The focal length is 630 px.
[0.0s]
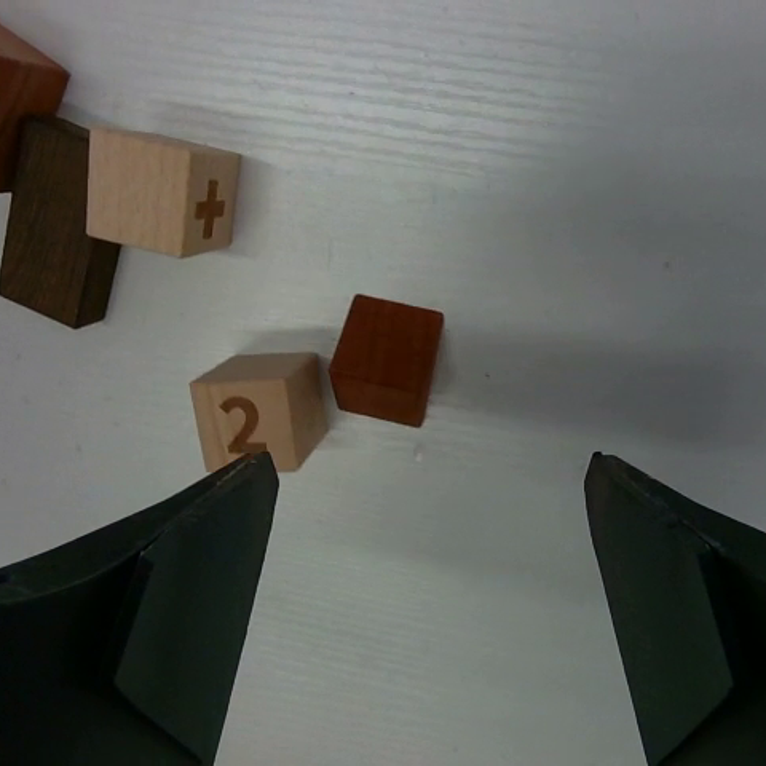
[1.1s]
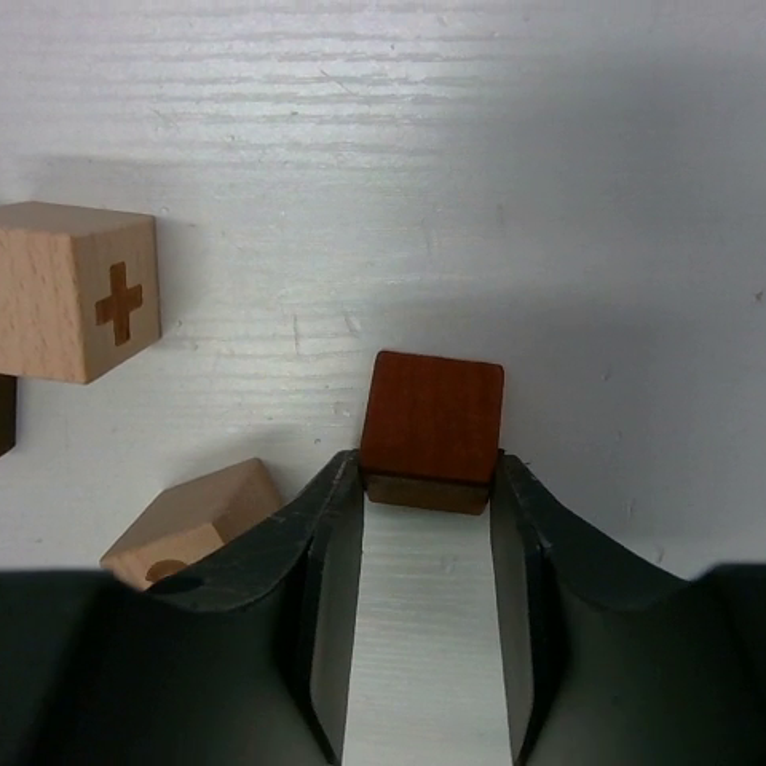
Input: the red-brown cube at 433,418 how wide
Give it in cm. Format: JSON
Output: {"answer_cm": 2.9}
